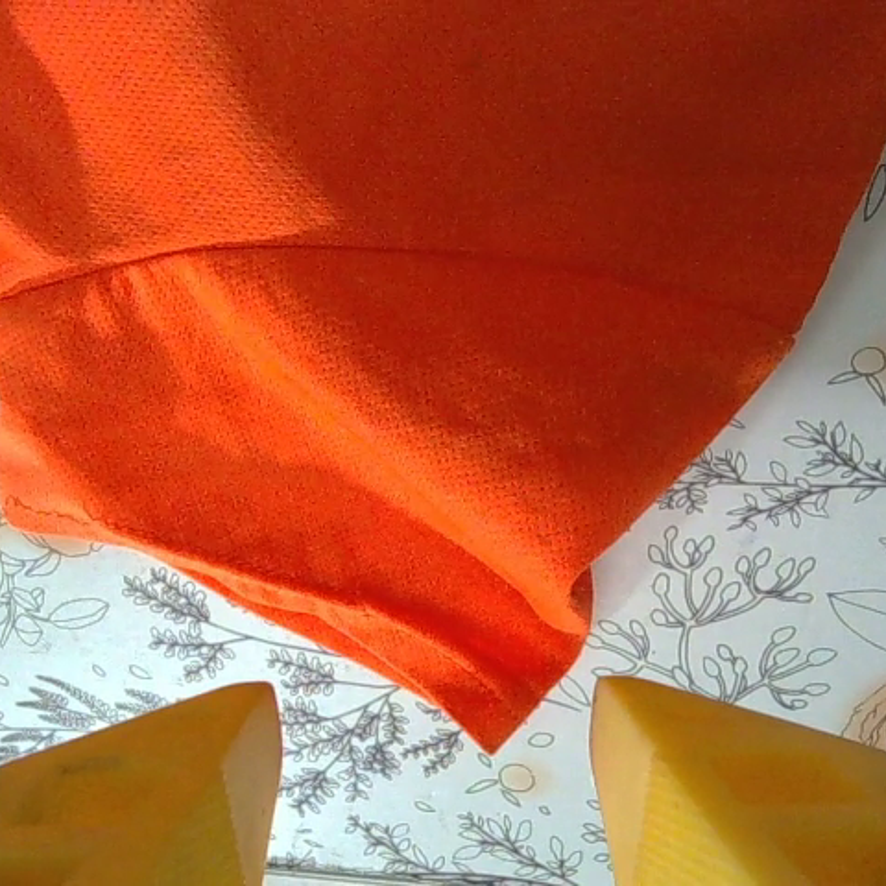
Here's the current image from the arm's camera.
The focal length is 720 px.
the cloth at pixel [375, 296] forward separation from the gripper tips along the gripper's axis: 71 mm
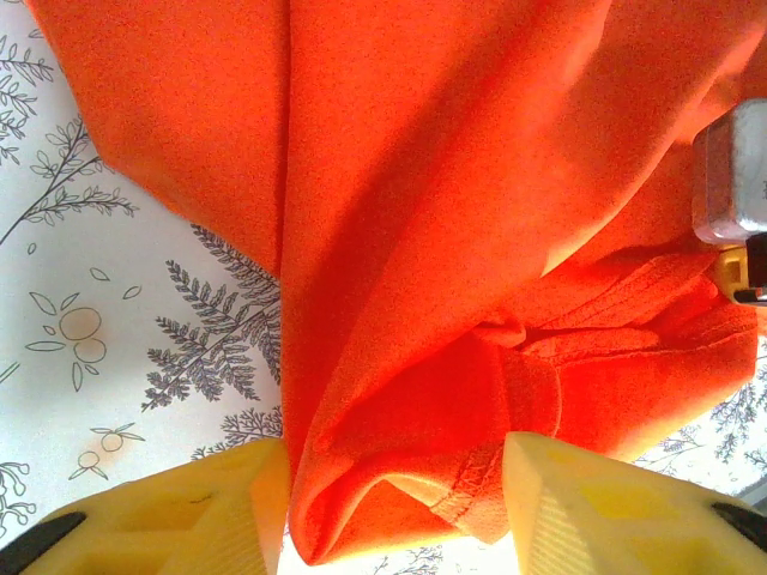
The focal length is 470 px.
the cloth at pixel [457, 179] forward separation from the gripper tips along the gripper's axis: 89 mm
